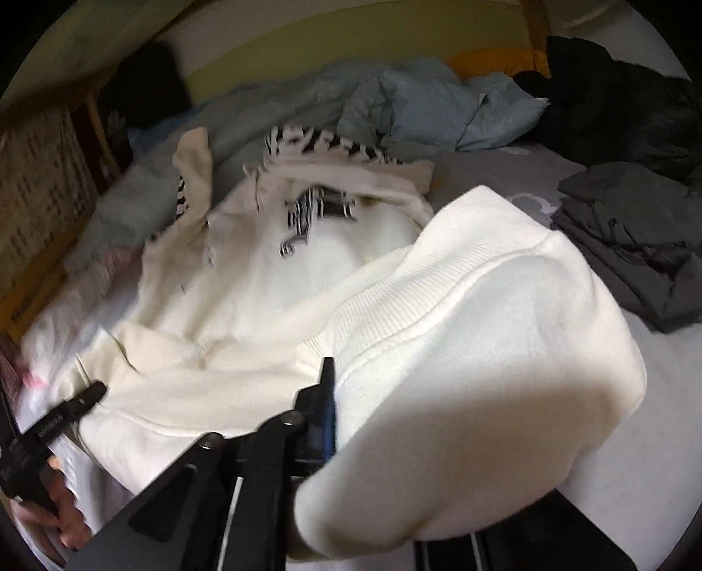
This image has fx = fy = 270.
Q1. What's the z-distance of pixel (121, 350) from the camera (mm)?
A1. Around 266 mm

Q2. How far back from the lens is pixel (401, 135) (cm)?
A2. Around 54.3 cm

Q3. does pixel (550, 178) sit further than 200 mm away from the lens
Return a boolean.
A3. True

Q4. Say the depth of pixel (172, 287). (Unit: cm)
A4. Around 36.6 cm

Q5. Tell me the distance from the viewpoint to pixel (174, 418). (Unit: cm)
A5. Around 17.4 cm

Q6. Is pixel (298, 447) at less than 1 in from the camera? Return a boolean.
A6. False

